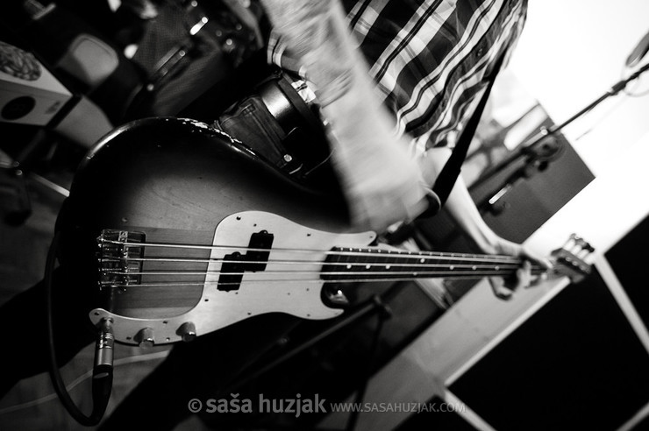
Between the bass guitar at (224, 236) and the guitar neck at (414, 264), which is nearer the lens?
The bass guitar.
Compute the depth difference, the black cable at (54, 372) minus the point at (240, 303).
-14.8 cm.
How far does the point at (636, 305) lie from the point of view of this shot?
127.9 cm.
